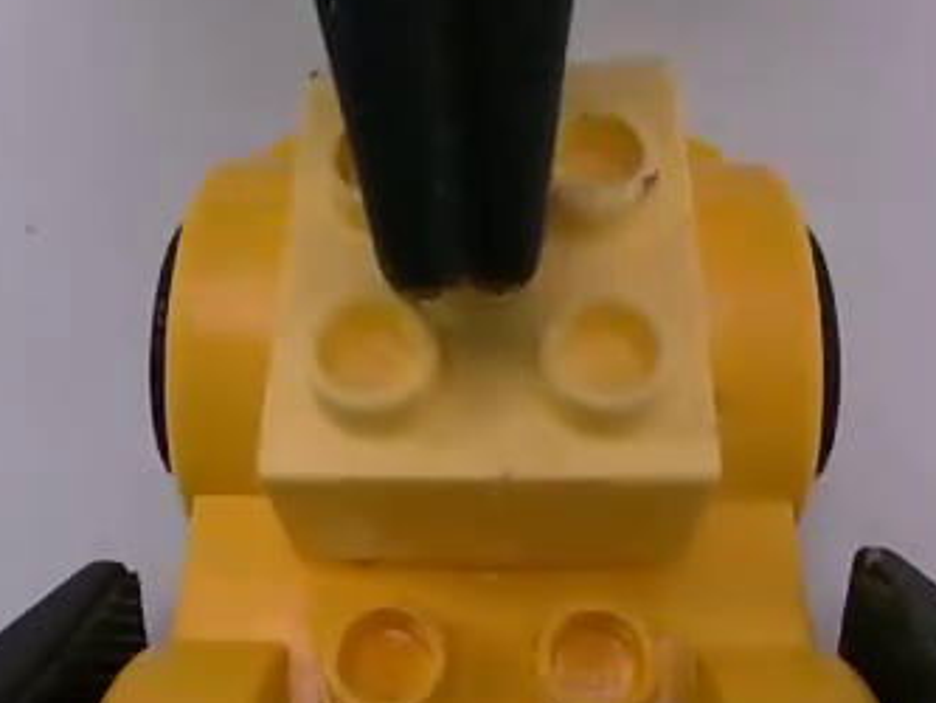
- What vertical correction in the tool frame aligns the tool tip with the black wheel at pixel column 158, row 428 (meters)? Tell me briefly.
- Moving 0.013 metres up aligns it.
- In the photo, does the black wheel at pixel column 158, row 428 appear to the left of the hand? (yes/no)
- yes
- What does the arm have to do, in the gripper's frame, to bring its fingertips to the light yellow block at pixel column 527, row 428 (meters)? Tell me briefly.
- 0.003 metres to the right, 0.027 metres up and 0.008 metres back, relative to the hand.
